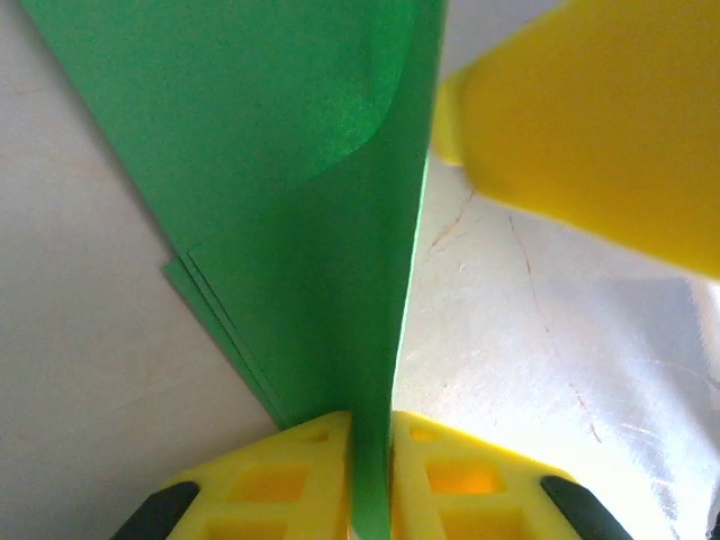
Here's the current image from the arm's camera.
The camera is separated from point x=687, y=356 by 22.8 cm.
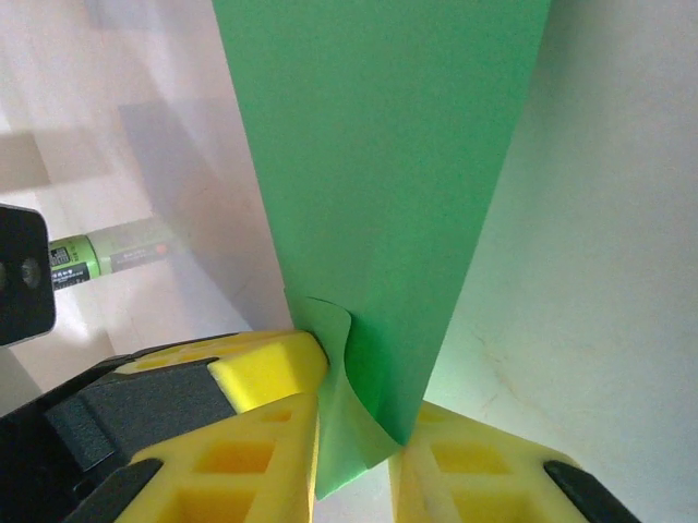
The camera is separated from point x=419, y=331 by 9.1 cm.
